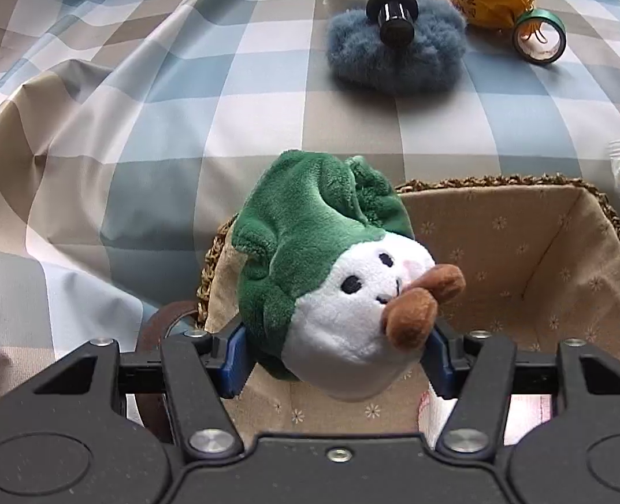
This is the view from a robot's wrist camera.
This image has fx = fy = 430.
camera range to the surface at [511, 93]: 0.279 meters
depth at the surface at [567, 225]: 0.236 meters
sensor-to-surface at [441, 103] distance: 0.274 meters
the surface at [449, 109] depth estimate: 0.270 meters
spatial distance the surface at [70, 26] to the surface at [474, 267]: 0.473 meters
nearer item, the surface at [292, 391] vs the surface at [70, 26]: the surface at [292, 391]
